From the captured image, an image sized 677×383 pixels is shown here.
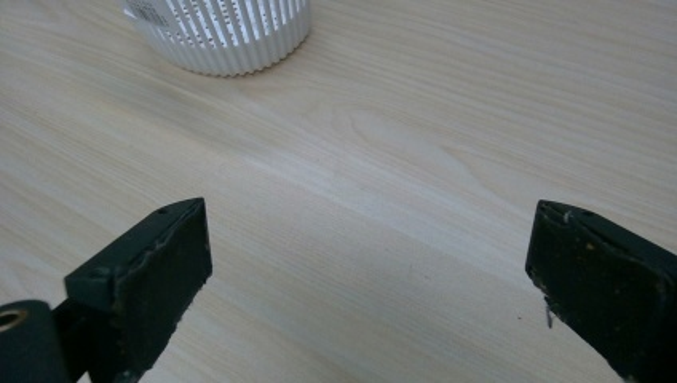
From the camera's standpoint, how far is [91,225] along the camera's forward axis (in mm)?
216

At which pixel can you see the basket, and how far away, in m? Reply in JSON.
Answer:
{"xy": [217, 32], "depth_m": 0.234}

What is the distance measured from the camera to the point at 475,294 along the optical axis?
0.620ft

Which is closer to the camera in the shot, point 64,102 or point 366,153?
point 366,153

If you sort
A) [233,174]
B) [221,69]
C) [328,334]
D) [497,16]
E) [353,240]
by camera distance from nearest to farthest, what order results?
[328,334], [353,240], [233,174], [221,69], [497,16]

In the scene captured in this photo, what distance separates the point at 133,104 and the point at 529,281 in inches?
11.57

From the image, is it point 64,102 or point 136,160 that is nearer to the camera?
point 136,160

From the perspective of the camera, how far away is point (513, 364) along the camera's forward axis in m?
0.172

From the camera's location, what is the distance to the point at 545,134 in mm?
236

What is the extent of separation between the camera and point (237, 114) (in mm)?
253

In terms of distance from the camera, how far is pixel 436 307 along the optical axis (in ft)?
0.613

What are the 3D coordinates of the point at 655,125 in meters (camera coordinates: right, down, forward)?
(0.218, -0.045, 0.237)

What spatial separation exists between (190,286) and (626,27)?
372mm

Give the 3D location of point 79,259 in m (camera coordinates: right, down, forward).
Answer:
(-0.155, 0.041, 0.206)

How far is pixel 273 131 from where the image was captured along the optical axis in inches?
9.63

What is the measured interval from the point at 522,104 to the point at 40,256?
0.331m

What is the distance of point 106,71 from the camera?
279mm

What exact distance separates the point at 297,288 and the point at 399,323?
0.192ft
